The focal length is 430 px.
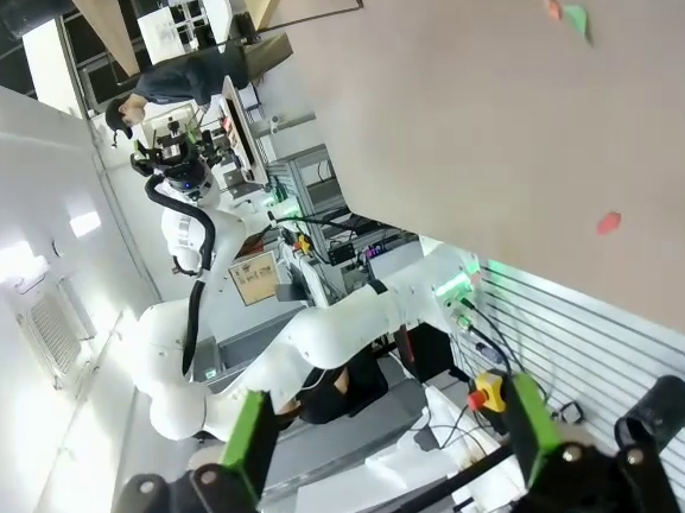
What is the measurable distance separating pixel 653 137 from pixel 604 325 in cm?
35.9

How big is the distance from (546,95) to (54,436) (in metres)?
3.065

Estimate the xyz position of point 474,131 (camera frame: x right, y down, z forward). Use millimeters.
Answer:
(160, -153, 495)

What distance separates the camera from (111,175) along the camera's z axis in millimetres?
4355

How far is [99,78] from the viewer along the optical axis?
3667mm

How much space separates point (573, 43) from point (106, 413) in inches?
147.13

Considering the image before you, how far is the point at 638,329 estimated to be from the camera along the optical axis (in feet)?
1.513

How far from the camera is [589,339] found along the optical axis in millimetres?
572

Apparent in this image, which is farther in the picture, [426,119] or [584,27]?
[426,119]

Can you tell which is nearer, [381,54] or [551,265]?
[551,265]

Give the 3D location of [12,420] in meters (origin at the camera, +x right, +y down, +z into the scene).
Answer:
(-1.916, 0.941, 1.844)

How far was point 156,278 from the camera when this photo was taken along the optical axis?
4.920 meters

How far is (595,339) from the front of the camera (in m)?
0.560

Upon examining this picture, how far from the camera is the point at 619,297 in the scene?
35.7cm

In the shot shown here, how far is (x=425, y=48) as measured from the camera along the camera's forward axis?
511mm

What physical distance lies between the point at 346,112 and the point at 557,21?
2.115ft

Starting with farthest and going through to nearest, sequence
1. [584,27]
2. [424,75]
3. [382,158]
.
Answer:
1. [382,158]
2. [424,75]
3. [584,27]

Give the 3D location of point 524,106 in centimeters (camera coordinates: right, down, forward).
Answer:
(18.1, -15.1, 38.8)

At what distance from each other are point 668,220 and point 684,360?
0.241m

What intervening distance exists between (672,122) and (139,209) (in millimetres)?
5071

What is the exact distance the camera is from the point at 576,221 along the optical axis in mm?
385

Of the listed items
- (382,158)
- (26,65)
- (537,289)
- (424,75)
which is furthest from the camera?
(26,65)

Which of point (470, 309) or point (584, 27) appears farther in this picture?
point (470, 309)
